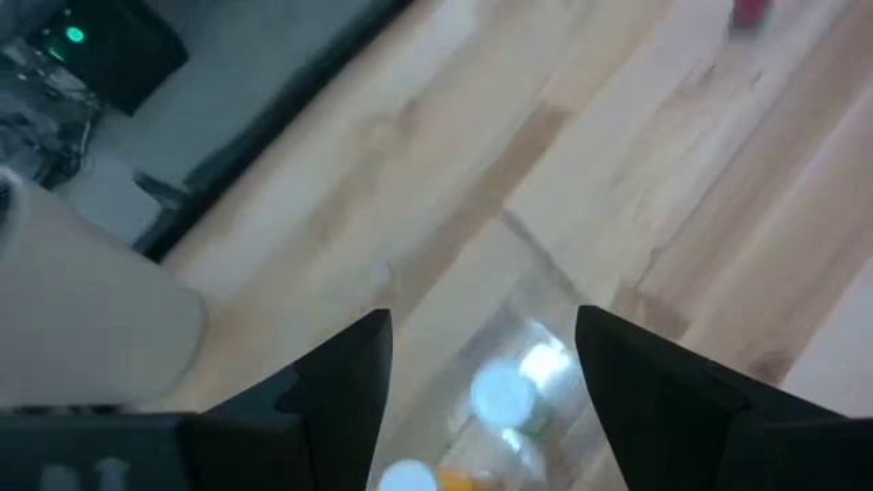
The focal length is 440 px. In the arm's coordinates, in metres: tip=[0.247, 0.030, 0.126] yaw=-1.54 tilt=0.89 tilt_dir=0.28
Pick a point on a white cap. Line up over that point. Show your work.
White cap: at (505, 397)
Spot straight below the gripper: (526, 387)
Offset right in the image ≈ -0.009 m
Offset up in the image ≈ -0.003 m
Image right, in the arm's axes = (cos(yaw), sin(yaw)) = (cos(-1.54), sin(-1.54)) = (0.031, -1.000)
Image up, in the arm's axes = (-sin(yaw), cos(yaw)) = (1.000, 0.031)
Move = offset right × image right + offset up × image up = -0.009 × (0.031, -1.000) + (-0.003) × (1.000, 0.031) = (-0.003, 0.009) m
Target = tip + move = (0.247, 0.030) + (-0.003, 0.009) = (0.244, 0.039) m
Distance to move = √((-0.003)² + 0.009²) = 0.009 m
Lined up to begin with (within 0.02 m)? 0.009 < 0.02, so yes
